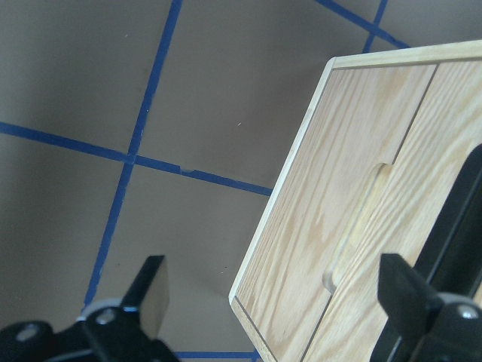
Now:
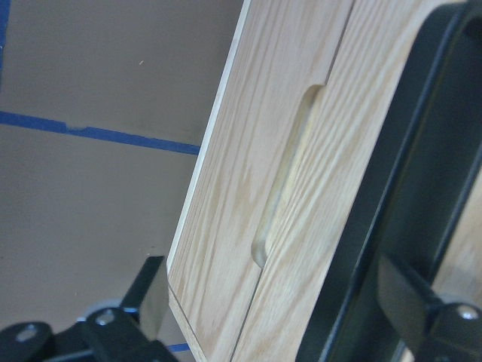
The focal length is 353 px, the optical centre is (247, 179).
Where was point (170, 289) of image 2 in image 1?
[238, 302]
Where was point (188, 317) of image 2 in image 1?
[258, 327]
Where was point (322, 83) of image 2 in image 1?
[389, 163]
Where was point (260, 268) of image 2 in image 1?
[330, 293]
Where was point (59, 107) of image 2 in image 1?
[178, 154]
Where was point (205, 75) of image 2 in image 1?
[284, 134]
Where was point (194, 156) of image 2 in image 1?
[266, 196]
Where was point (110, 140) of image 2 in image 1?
[208, 181]
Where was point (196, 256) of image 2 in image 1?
[268, 278]
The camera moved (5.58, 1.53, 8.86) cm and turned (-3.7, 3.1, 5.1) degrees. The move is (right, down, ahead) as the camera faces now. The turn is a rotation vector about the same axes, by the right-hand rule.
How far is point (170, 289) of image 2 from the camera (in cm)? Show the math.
In image 1: (238, 302)
Lens distortion: small
Without the rotation = (238, 302) rotated by (3.7, -3.1, -5.1) degrees = (229, 278)
Parallax in x = 229 - 170 = 59 px
Pixels from centre = 229 - 247 = -18 px
Depth = (focal length * move right - pixels from centre * move ahead) / parallax = (353 * 5.58 - (-18) * 8.86) / 59 = (1969.74 - (-159.48)) / 59 = 2129.22 / 59 = 36.1 cm
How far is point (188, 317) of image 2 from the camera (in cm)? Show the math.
In image 1: (258, 327)
Lens distortion: small
Without the rotation = (258, 327) rotated by (3.7, -3.1, -5.1) degrees = (251, 300)
Parallax in x = 251 - 188 = 63 px
Pixels from centre = 251 - 247 = 4 px
Depth = (focal length * move right - pixels from centre * move ahead) / parallax = (353 * 5.58 - 4 * 8.86) / 63 = (1969.74 - 35.44) / 63 = 1934.3 / 63 = 30.7 cm
